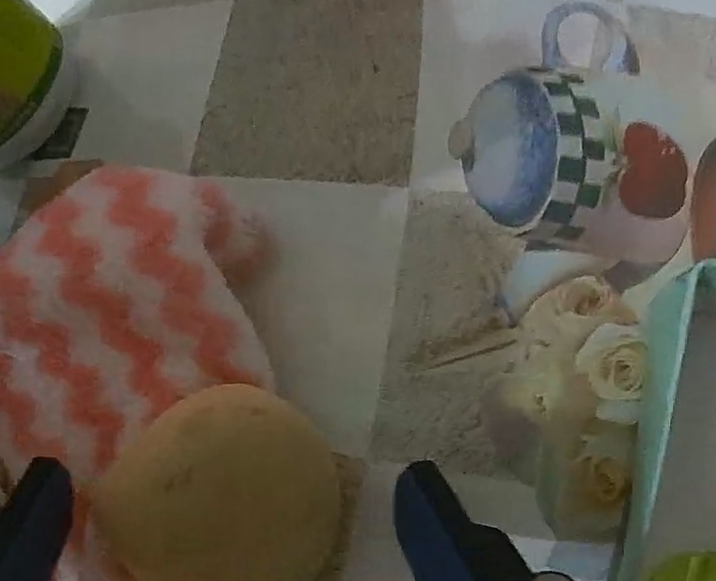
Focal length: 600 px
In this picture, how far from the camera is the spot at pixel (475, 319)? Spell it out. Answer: Fourteen centimetres.
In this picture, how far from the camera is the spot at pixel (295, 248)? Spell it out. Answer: Fifteen centimetres.
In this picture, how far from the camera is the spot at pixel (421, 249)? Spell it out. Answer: Fifteen centimetres.
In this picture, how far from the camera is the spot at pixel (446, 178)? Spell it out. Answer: Fifteen centimetres.
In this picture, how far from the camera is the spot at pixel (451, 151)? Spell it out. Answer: Fifteen centimetres.
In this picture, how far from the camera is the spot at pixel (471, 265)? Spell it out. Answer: Fourteen centimetres.
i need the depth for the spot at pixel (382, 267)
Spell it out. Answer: Fifteen centimetres.
